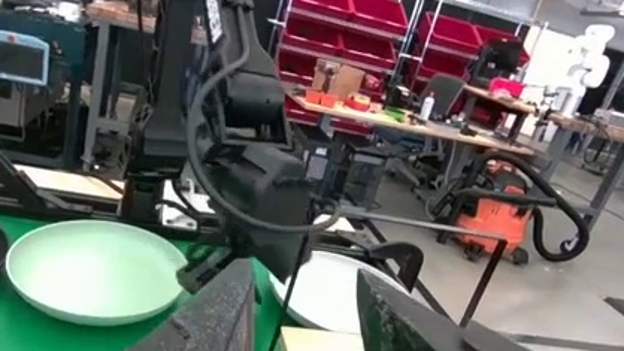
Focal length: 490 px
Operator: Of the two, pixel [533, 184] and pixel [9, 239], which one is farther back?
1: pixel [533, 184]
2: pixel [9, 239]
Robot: 1: pixel [533, 184]
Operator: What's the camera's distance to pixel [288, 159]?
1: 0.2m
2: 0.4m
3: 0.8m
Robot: 2: 0.4m
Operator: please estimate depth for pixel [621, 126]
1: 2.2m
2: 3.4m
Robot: 2: 3.4m
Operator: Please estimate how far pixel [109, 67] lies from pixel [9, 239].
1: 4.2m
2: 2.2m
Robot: 2: 2.2m
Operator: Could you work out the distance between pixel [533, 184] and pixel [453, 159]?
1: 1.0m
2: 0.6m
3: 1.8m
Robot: 2: 0.6m
